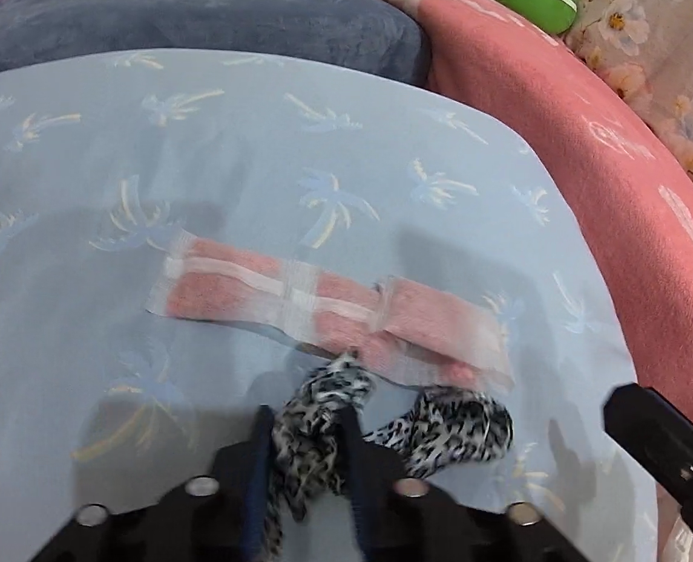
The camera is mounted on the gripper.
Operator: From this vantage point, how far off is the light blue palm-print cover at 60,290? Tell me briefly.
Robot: It's about 11.6 cm away.
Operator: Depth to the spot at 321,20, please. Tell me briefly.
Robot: It's about 41.9 cm away.
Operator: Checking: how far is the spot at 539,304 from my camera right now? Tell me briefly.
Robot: It's roughly 19.7 cm from the lens.
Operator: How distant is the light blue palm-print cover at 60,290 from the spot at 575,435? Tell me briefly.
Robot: Estimated: 25.3 cm.
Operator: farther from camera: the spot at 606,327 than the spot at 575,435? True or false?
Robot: True.
